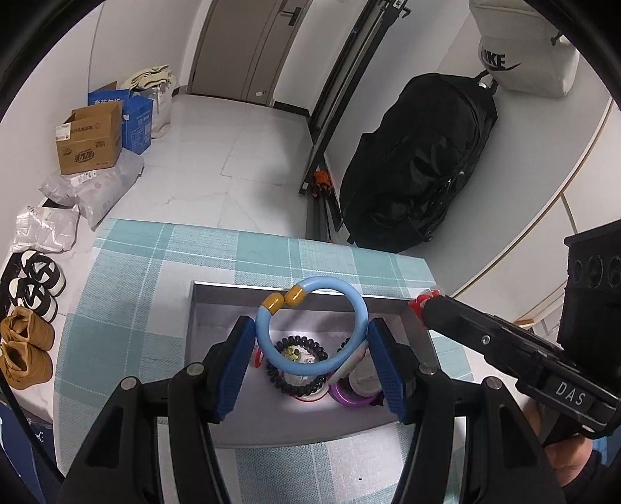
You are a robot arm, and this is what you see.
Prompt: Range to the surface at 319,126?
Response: Approximately 69.0 inches.

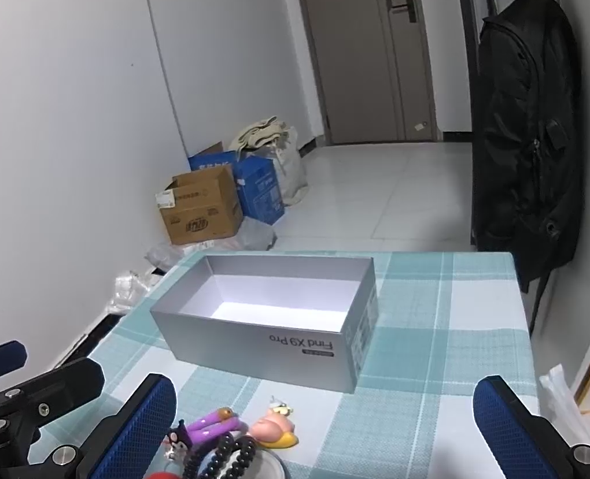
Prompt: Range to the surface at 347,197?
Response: Approximately 67.8 inches.

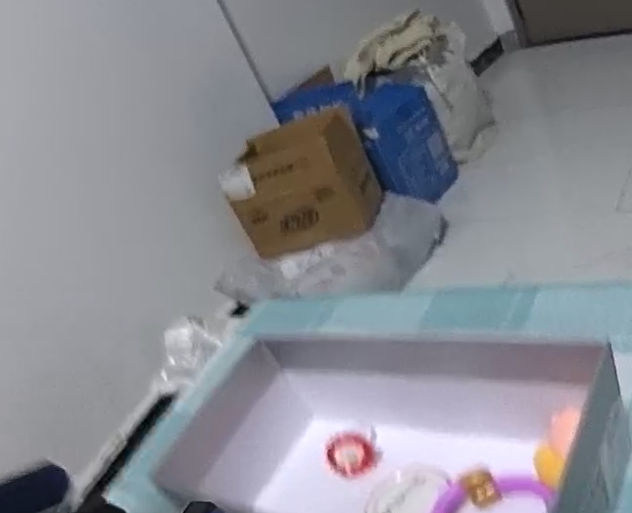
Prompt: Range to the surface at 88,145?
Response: Approximately 43.3 inches.

